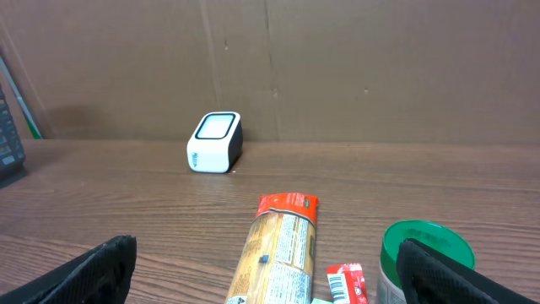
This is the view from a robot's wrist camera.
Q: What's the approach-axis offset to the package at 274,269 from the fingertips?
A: approx. 128 mm
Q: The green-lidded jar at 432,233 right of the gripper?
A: yes
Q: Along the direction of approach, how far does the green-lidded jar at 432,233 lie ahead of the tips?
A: approx. 110 mm
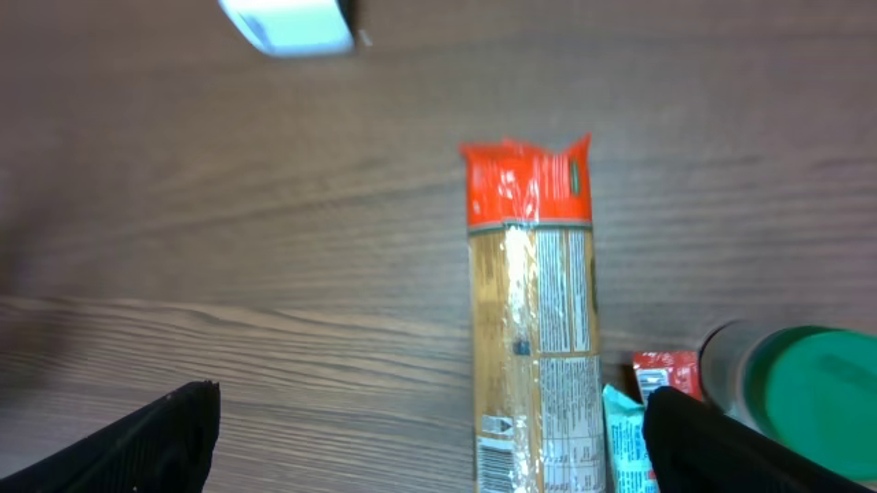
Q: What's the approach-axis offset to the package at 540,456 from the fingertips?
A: approx. 117 mm
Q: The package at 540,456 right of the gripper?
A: yes
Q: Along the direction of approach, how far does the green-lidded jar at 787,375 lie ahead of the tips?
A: approx. 89 mm
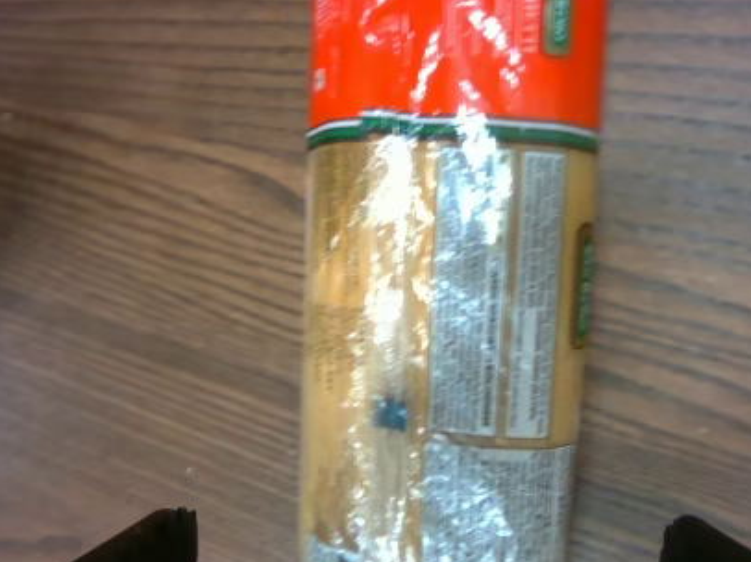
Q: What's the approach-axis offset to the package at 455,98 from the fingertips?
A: approx. 88 mm
